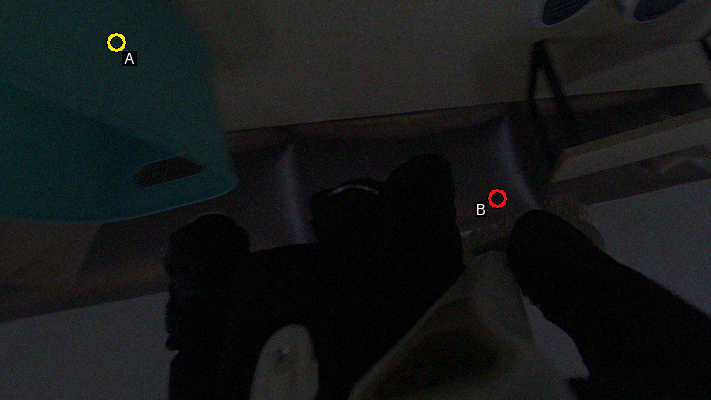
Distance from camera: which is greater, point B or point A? It would be point B.
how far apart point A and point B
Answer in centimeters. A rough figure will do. ~51 cm
